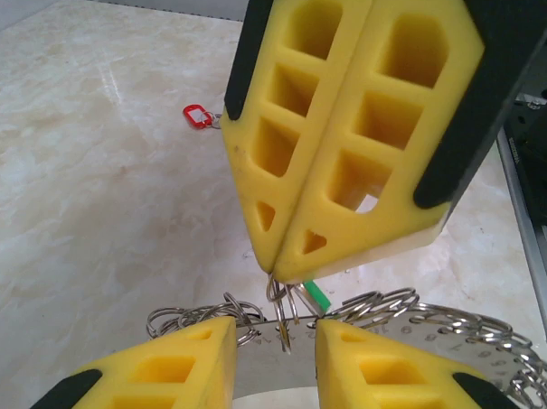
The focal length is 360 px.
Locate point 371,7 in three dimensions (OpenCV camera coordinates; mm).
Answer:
(17, -35, 62)

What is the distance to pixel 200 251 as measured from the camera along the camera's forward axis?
0.915ft

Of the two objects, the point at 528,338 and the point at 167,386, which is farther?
the point at 528,338

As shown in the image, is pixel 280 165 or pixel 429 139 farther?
pixel 280 165

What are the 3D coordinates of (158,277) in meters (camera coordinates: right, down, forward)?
(-0.085, 0.054, 0.262)

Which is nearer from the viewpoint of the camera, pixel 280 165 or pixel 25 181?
pixel 280 165

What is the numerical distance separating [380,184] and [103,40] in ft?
1.917

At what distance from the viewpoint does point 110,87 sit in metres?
0.439

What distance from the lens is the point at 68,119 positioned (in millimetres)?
391

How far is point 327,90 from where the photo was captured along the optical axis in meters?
0.068

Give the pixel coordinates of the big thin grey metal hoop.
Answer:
(287, 335)

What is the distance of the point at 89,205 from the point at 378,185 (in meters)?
0.295

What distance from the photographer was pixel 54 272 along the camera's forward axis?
262mm

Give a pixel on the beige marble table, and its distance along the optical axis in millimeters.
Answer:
(89, 185), 323 millimeters

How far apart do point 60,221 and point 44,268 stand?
4.6 centimetres

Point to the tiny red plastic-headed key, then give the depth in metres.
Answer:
(196,116), 0.398 metres

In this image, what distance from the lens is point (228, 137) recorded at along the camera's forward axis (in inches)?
3.20

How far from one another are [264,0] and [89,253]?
0.848ft

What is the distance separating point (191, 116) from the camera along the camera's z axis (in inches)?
15.60

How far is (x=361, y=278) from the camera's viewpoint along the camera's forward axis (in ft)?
0.875
